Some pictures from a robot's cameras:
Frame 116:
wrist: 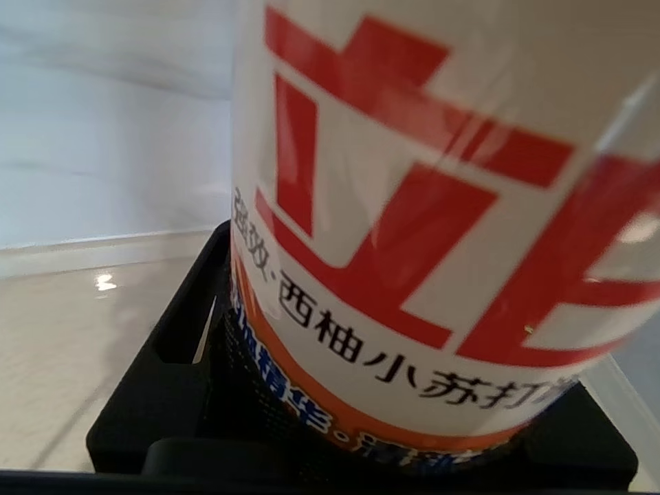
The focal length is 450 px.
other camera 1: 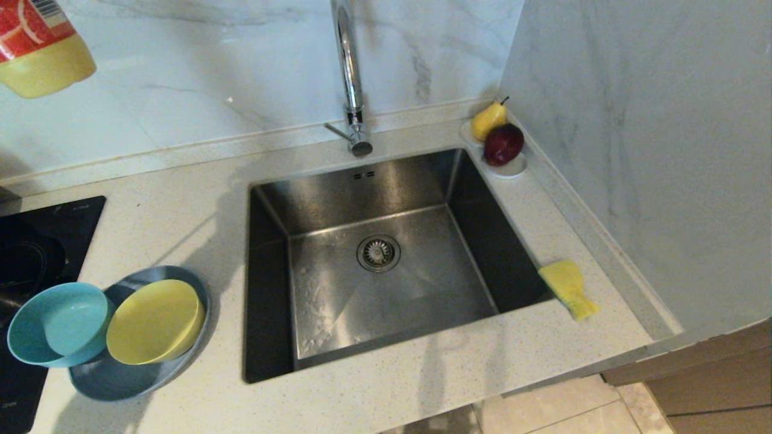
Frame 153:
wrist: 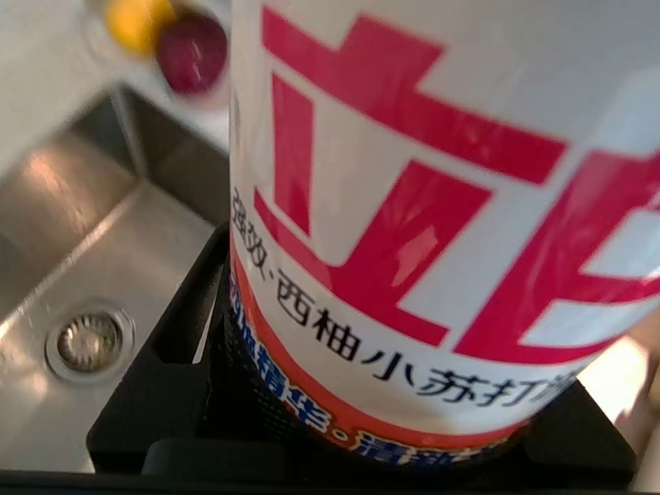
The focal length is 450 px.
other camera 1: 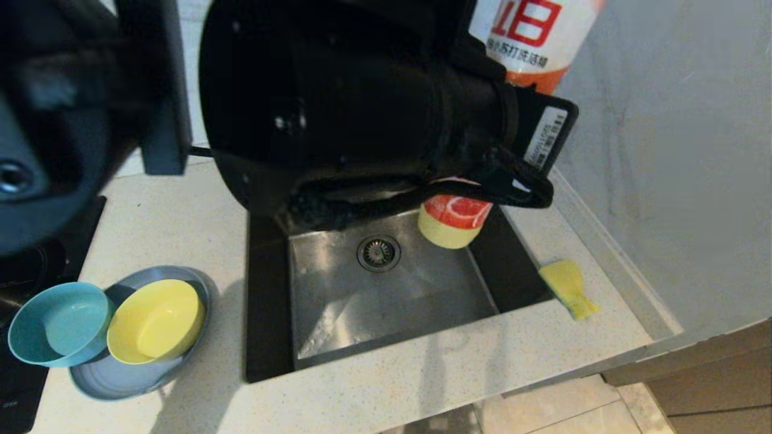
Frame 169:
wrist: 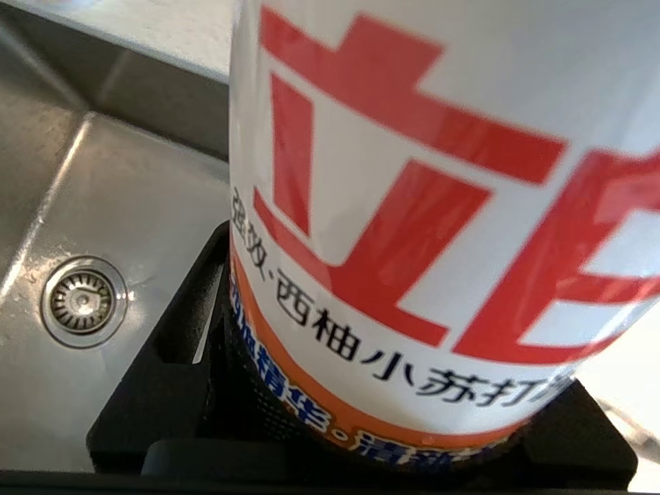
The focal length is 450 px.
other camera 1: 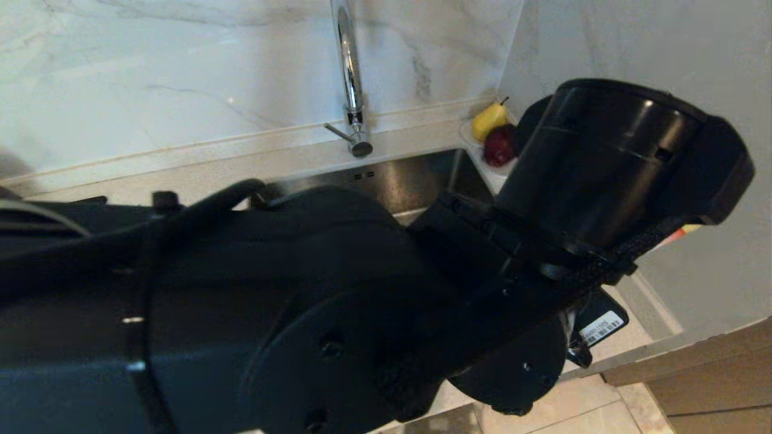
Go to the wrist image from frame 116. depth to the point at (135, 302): 22.4 in.
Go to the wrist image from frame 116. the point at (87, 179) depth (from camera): 18.8 in.
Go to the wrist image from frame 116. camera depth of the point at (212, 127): 19.4 in.
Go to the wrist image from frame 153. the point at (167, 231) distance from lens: 26.3 in.
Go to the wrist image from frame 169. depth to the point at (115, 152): 22.6 in.
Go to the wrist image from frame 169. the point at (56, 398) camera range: 20.6 in.
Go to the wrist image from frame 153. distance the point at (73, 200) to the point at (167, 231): 5.9 in.
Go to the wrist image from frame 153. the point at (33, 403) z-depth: 21.4 in.
